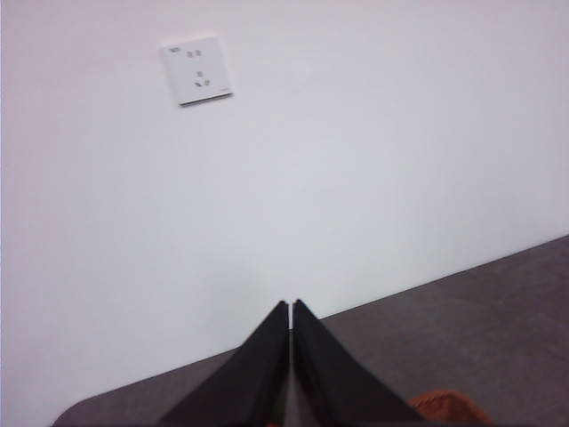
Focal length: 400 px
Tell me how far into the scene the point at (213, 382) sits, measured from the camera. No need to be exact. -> About 3 inches.
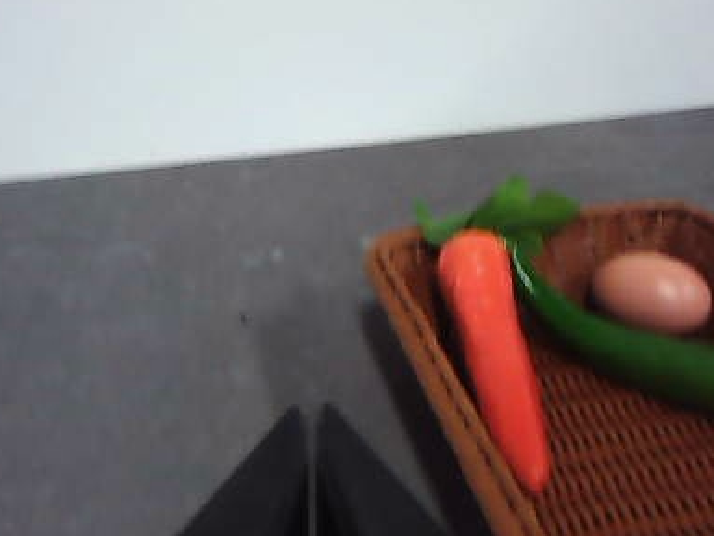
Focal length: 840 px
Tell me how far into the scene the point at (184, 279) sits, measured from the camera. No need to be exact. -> About 22 inches.
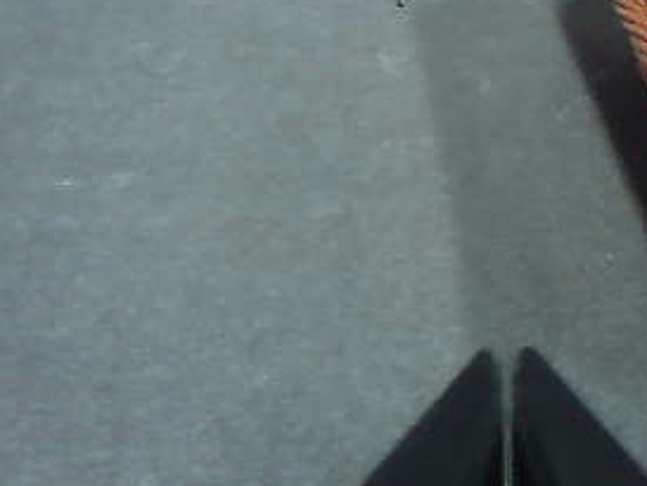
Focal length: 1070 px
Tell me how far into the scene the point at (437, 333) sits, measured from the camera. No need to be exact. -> About 12 inches.
